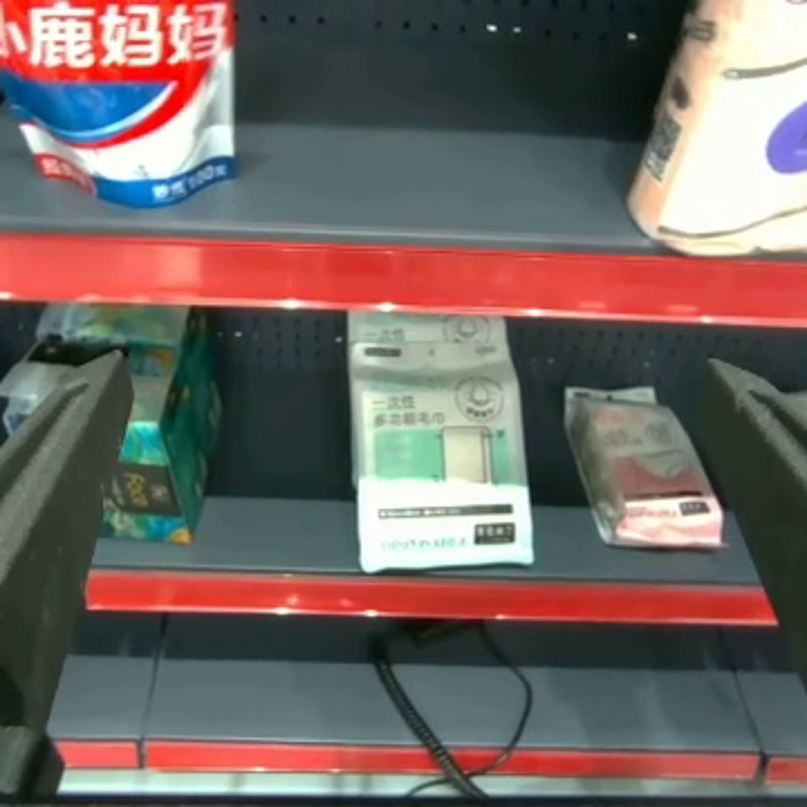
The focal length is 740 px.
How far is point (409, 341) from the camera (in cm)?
75.2
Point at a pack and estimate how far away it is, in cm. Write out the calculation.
Pixel: (110, 68)
Edge pixels: (10, 104), (232, 104)
Size in the image = 232 - 10 = 222 px
Actual size ≈ 12.6 cm
Distance = focal length · actual size / size in the image = 740 · 12.6 / 222 = 42.0 cm
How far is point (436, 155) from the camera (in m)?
0.498
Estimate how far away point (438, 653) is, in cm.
102.1
